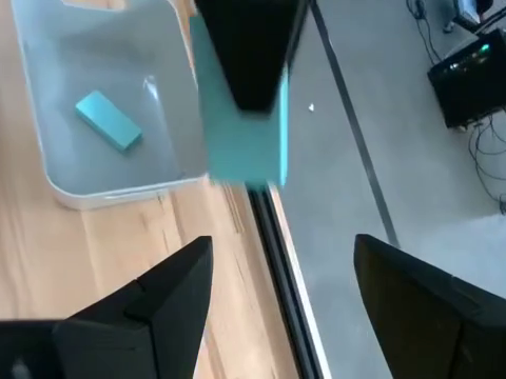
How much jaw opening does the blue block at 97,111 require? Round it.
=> Roughly 3 centimeters
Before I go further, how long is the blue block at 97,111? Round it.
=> Roughly 6 centimeters
